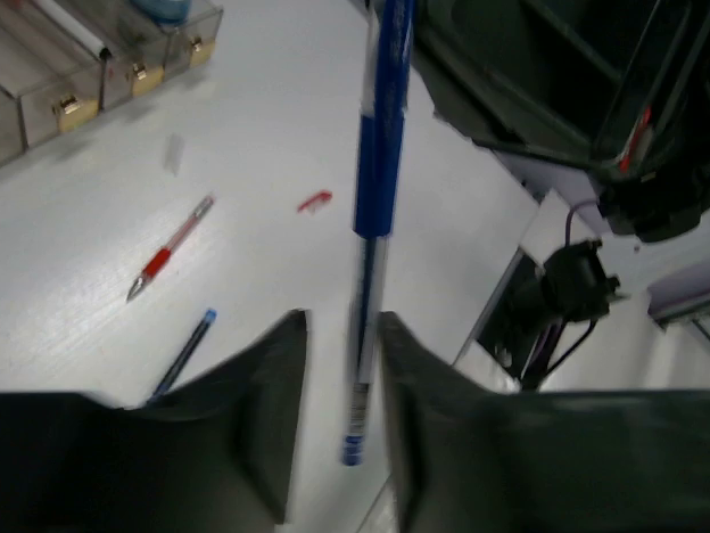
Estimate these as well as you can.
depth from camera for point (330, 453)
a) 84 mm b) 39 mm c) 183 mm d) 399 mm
d)
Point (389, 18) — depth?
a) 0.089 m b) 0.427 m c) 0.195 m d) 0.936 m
a)
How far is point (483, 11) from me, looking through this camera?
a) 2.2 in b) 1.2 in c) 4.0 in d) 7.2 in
c)
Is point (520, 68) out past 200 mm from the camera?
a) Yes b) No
b)
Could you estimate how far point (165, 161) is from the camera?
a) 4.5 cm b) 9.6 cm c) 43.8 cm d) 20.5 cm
c)
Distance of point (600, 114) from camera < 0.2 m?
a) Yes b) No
a)
